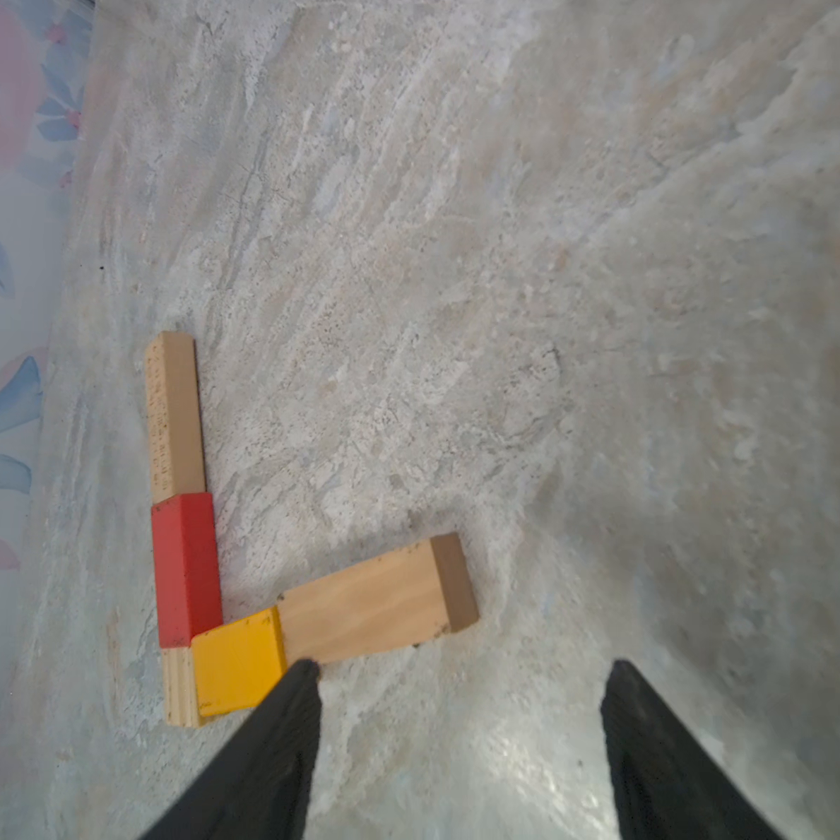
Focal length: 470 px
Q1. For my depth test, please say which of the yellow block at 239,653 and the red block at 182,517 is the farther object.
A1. The red block sits farther back.

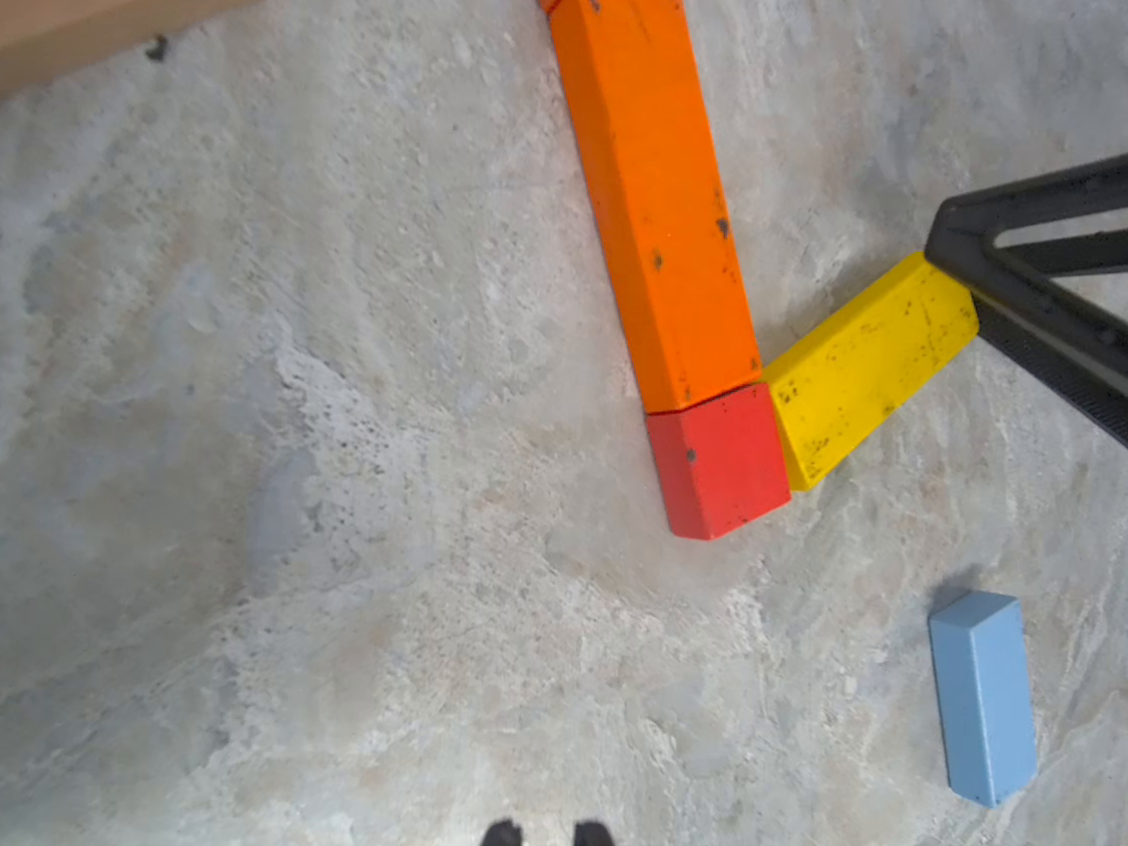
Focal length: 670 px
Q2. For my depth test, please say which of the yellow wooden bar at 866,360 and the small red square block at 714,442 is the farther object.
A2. The yellow wooden bar sits farther back.

